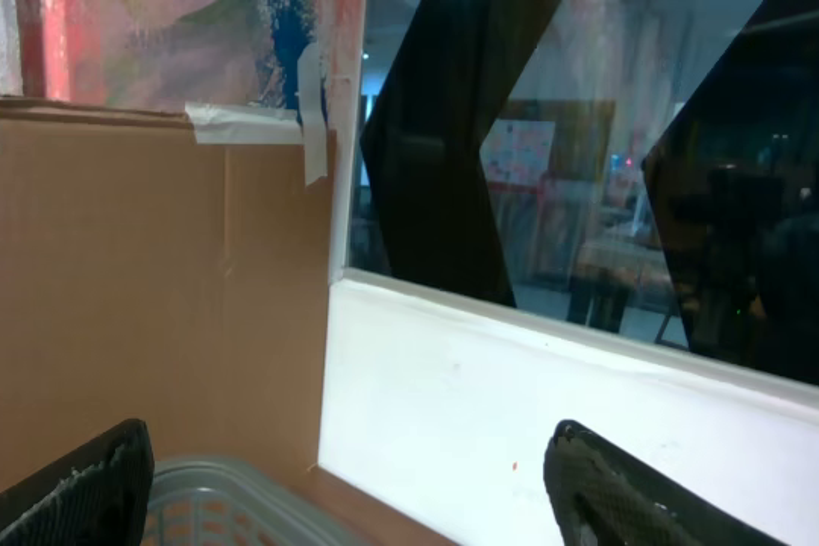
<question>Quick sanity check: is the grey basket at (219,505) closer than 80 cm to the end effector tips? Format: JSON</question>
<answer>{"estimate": true}</answer>
